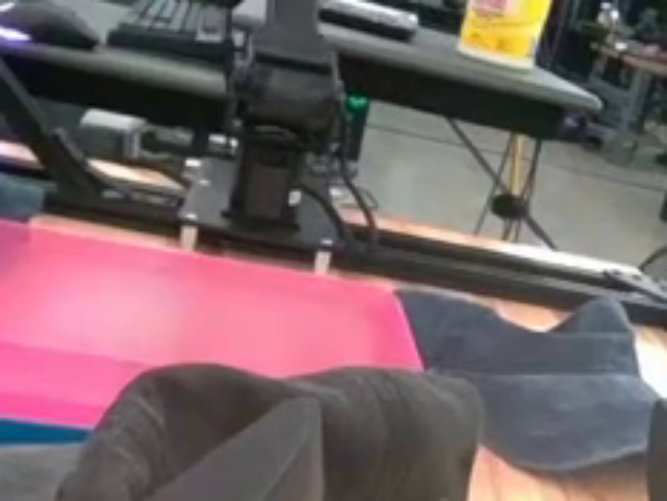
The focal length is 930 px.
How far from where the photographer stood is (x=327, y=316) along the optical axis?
1.790 ft

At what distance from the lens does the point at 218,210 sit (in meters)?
0.76

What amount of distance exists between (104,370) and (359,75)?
637 mm

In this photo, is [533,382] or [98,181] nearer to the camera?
[533,382]

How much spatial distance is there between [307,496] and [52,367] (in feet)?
1.49

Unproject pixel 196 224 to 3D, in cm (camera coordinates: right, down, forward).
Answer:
(-10.5, -1.9, 73.5)

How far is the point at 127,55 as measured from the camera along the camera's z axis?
1089 mm

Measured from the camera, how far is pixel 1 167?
0.78 metres

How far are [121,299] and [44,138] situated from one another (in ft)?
0.83

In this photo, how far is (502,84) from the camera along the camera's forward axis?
1.09 meters

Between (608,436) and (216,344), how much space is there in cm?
23.3

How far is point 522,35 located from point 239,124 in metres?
0.57

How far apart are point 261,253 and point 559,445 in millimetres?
311

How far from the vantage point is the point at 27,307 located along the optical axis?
53.2 cm

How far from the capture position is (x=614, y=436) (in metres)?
0.52

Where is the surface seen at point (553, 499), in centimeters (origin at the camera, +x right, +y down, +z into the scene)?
(12.1, 13.6, 49.3)

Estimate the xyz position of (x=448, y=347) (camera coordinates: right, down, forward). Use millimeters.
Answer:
(76, 64, 600)

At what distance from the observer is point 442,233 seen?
2.850ft

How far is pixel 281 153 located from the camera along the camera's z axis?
0.76 m
